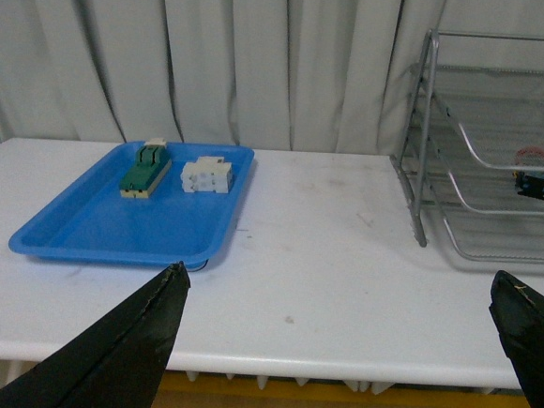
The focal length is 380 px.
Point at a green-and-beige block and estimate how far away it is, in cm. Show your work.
Position in the image: (143, 169)
Edge pixels: (134, 164), (162, 179)
Size in pixels = sqrt((162 - 134)^2 + (179 - 164)^2) = 32 px
True size: about 5.7 cm
Distance = focal length * true size / size in pixels = 380 * 5.7 / 32 = 67.7 cm
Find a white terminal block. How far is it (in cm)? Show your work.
Position in the image: (206, 174)
Edge pixels: (181, 173), (232, 175)
Size in pixels = sqrt((232 - 181)^2 + (175 - 173)^2) = 51 px
True size: about 8.3 cm
Distance = focal length * true size / size in pixels = 380 * 8.3 / 51 = 61.8 cm
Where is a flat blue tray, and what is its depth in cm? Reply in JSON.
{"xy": [76, 230], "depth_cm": 53.0}
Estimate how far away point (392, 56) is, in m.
0.642
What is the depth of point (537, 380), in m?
0.081
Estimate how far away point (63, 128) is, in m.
0.768
